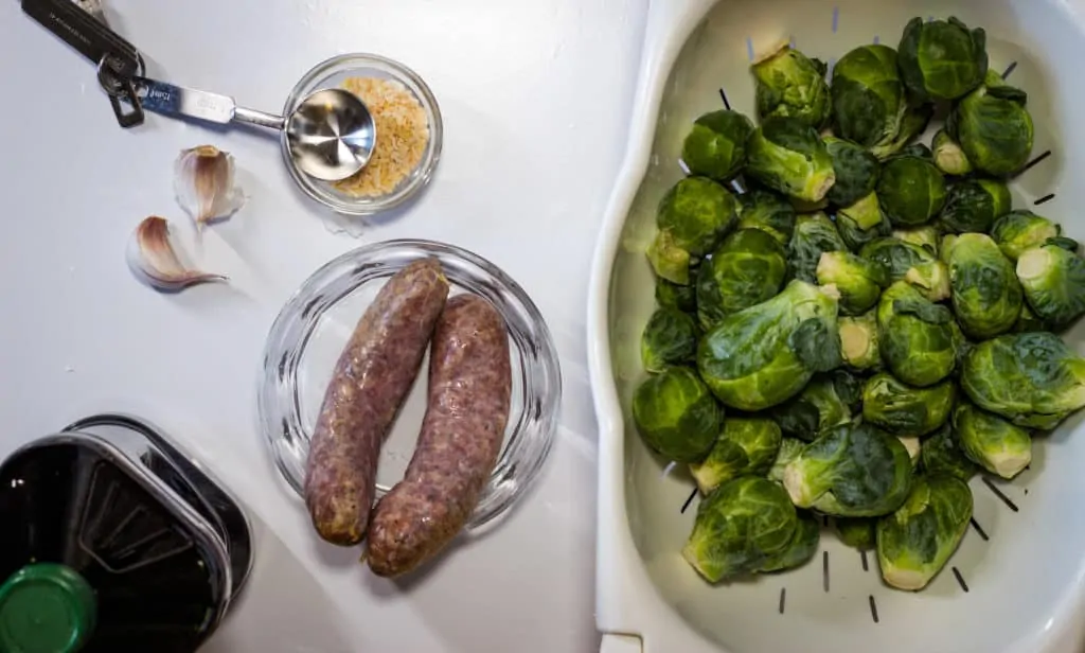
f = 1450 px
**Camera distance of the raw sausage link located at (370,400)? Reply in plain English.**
Its depth is about 663 mm.

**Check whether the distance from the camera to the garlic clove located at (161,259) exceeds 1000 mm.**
No.

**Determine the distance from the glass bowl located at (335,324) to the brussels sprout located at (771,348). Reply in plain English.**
Close to 220 mm.

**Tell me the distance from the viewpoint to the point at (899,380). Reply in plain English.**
Maybe 660 mm.

